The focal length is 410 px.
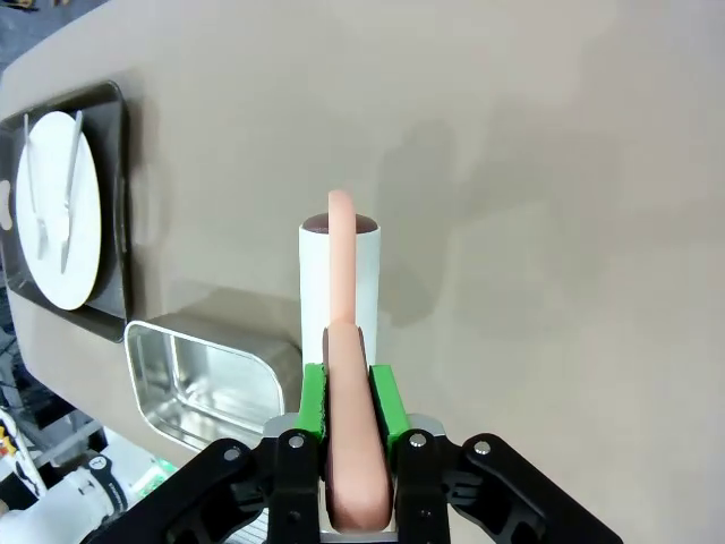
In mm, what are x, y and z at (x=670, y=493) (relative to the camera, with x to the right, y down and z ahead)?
(278, 194, 259)

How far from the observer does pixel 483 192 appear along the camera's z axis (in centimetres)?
26.3

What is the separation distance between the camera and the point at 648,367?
249 millimetres

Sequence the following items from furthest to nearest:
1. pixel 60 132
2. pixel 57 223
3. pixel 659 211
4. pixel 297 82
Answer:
pixel 57 223 → pixel 60 132 → pixel 297 82 → pixel 659 211

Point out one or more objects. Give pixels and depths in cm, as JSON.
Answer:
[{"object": "roller", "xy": [318, 285], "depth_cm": 19.6}]

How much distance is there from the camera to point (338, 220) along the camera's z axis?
0.576ft

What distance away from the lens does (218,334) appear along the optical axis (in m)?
0.333

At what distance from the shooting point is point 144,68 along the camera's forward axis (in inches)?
13.04

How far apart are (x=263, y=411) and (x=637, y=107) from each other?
0.411 meters

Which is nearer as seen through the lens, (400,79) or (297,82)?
(400,79)

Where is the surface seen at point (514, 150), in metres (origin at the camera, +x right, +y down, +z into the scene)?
(0.099, -0.085, 0.248)

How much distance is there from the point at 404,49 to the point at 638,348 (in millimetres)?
270

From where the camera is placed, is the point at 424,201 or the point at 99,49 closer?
the point at 424,201

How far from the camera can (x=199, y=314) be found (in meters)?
0.384

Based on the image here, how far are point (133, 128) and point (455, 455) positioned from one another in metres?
0.416

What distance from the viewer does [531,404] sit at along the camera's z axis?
28.9 cm

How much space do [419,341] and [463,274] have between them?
63 mm

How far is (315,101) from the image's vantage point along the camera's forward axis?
285 millimetres
